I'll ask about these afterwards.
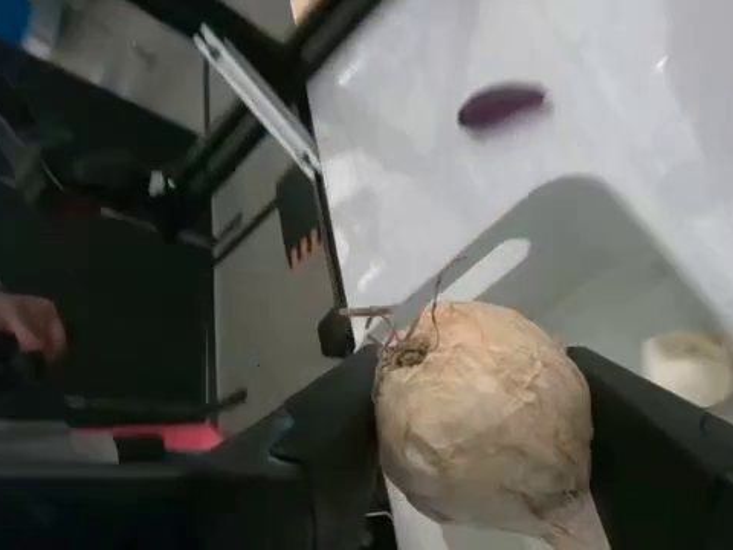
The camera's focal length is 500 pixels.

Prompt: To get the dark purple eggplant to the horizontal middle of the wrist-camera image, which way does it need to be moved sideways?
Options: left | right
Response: left

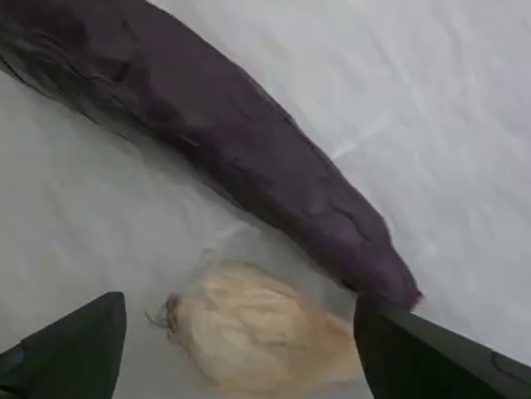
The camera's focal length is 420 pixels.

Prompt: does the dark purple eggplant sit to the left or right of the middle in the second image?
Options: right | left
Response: left

